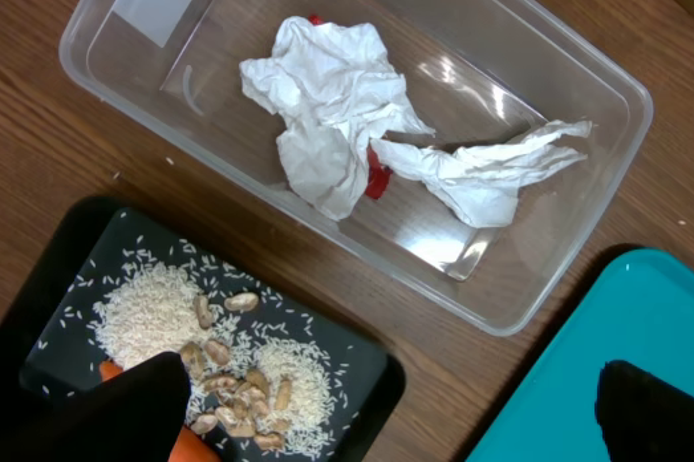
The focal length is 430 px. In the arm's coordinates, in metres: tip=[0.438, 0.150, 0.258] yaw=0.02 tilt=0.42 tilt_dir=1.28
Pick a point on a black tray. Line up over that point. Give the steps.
Black tray: at (40, 357)
Going straight down, the gripper lands at: (351, 251)
Error right in the image ~ -0.238 m
Error up in the image ~ -0.084 m
Image right, in the arm's axes = (cos(yaw), sin(yaw)) = (cos(0.02), sin(0.02)) = (1.000, 0.020)
Image up, in the arm's axes = (-sin(yaw), cos(yaw)) = (-0.020, 1.000)
Move = error right * image right + error up * image up = -0.238 * (1.000, 0.020) + (-0.084) * (-0.020, 1.000) = (-0.236, -0.089) m
Goal = tip + move = (0.438, 0.150) + (-0.236, -0.089) = (0.202, 0.061) m
Distance to move = sqrt((-0.236)**2 + (-0.089)**2) = 0.252 m
Already lined up (within 0.02 m)? 0.252 >= 0.02, so no
